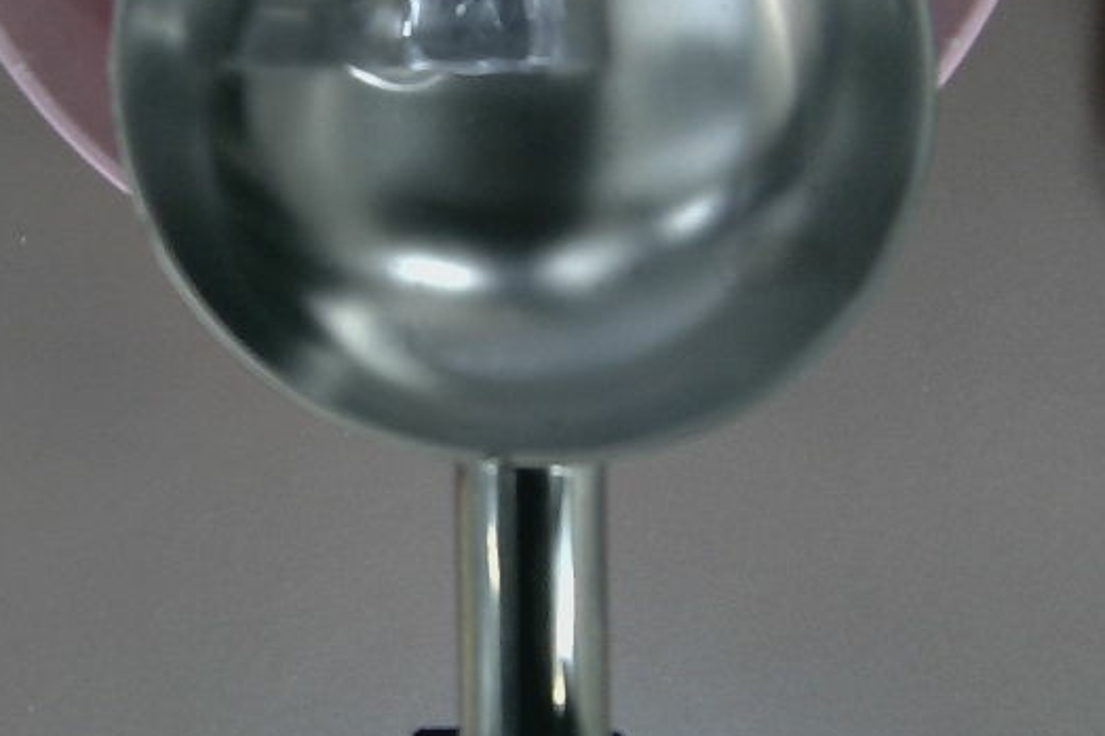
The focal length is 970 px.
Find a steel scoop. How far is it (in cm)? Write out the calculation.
Position in the image: (515, 112)
Opposite edges: (167, 257), (878, 257)
Apparent span = 878 - 167 = 711 px
True span ≈ 9.9 cm
Depth = focal length * true span / apparent span = 970 * 9.9 / 711 = 13.5 cm
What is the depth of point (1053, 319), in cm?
27.9
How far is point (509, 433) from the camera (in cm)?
11.6
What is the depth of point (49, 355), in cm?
27.0
